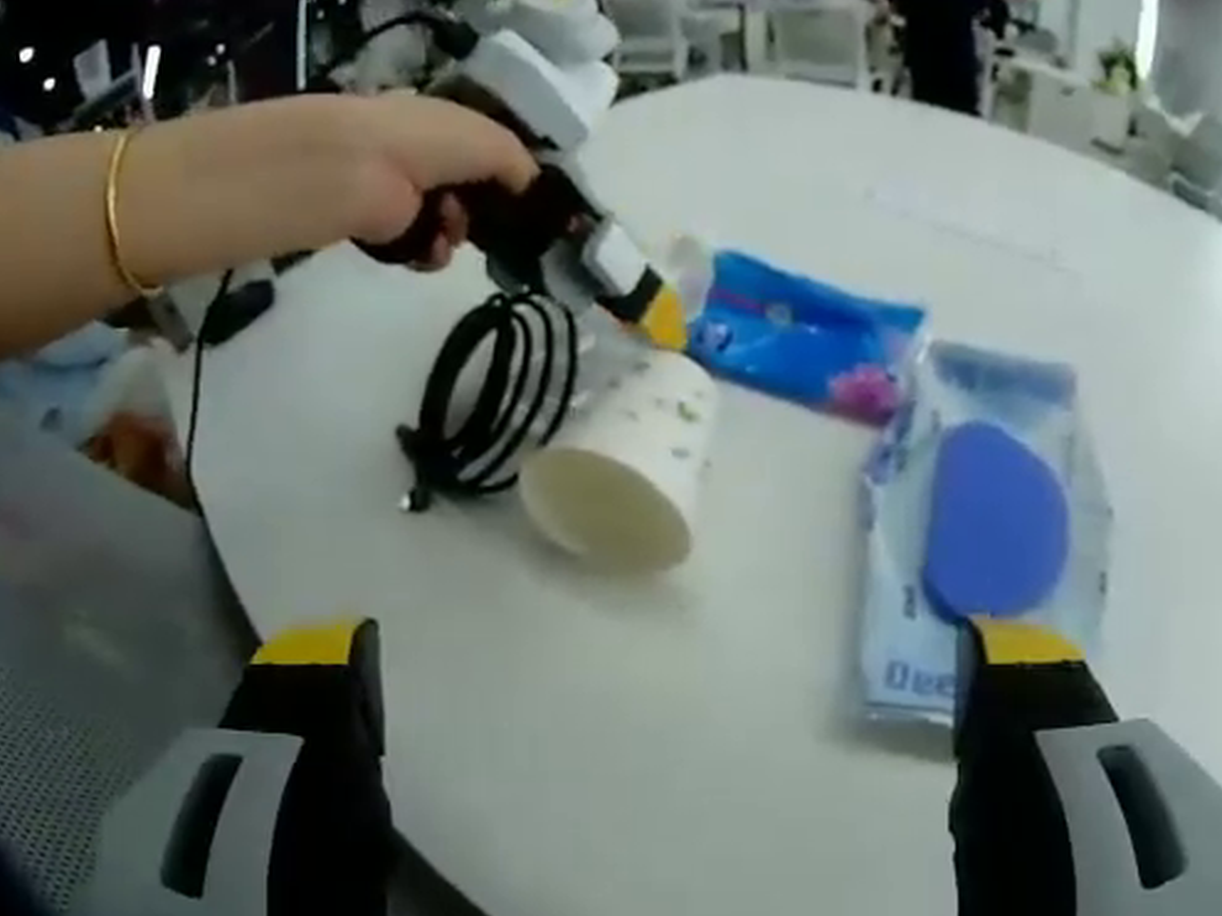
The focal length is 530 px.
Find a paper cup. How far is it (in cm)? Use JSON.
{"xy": [611, 492], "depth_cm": 18.2}
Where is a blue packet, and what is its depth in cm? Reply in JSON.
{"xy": [786, 334], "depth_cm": 29.1}
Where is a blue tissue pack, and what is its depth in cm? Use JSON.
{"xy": [988, 433], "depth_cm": 23.1}
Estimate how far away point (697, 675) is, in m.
0.178
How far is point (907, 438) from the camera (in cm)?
23.9
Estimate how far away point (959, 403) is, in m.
0.251
